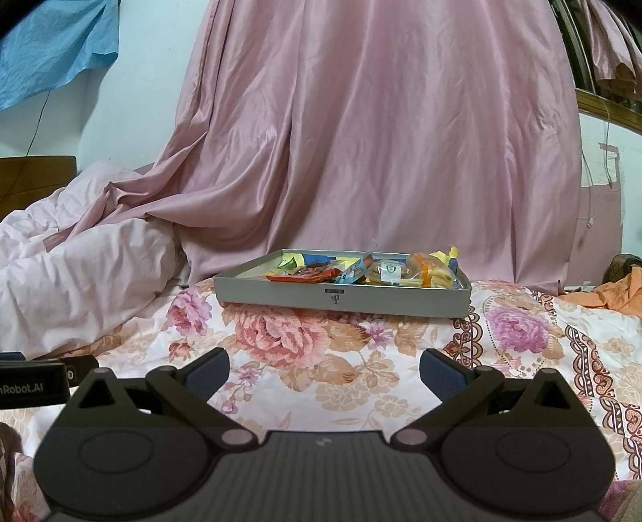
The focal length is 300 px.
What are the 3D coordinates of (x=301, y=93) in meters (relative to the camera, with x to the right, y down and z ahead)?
(-0.052, -0.416, 0.573)

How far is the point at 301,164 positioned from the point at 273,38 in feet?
1.360

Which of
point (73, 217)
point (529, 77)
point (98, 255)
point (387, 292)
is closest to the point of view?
point (387, 292)

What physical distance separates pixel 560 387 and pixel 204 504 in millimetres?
94

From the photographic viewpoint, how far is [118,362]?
1.157 ft

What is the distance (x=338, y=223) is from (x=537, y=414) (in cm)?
68.7

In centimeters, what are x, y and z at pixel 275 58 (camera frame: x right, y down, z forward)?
(-13.0, -58.2, 62.0)

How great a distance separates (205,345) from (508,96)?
3.003ft

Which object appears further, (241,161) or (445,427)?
(241,161)

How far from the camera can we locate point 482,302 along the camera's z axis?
0.377 m

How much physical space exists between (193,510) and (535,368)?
1.295ft

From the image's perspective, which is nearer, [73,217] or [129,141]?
[73,217]

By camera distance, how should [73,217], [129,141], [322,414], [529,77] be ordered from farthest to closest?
[129,141] > [73,217] > [529,77] > [322,414]

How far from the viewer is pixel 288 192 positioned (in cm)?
62.7

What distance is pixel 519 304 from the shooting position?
0.362 meters

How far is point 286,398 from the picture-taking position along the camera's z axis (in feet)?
1.011

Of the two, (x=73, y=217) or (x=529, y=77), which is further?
(x=73, y=217)

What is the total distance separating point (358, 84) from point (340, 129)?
0.140m

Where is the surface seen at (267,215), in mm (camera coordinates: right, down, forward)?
(-130, -142, 647)

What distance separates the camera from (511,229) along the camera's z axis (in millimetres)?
661

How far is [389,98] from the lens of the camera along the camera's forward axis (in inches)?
24.27

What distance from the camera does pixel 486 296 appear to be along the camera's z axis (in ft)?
1.293

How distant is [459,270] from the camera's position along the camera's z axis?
431 mm
